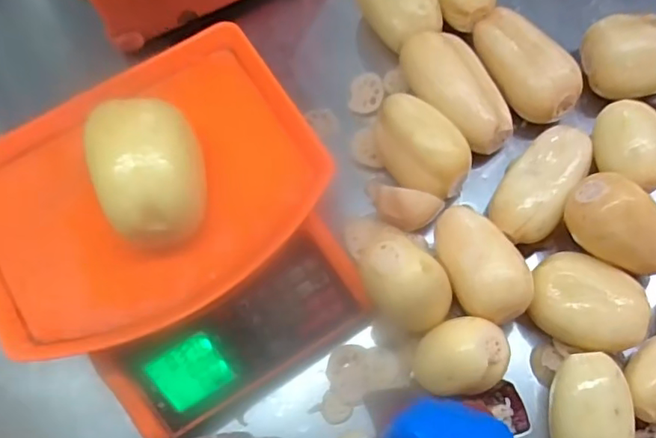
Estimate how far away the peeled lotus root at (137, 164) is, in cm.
42.8
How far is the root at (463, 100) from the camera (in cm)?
57.9
